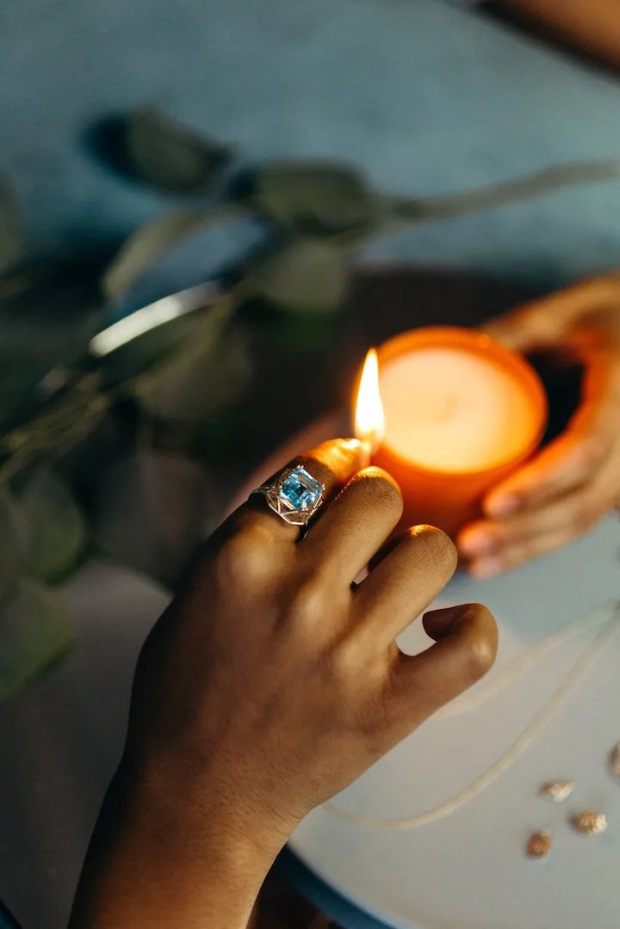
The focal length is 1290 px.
So how far is the candle located at column 449, row 420 from the ring located at column 293, row 495? Tell me briefly. About 127 mm, straight-line.
Not the length, the width: how wide is the candle located at column 449, row 420? Answer in a sentence. I'd say 79 mm.
What's nearer the camera in this picture, the ring or the candle located at column 449, row 420? Answer in a sentence. That would be the ring.
what depth is the orange candle holder at
Tell me briefly. Somewhere near 497 mm.
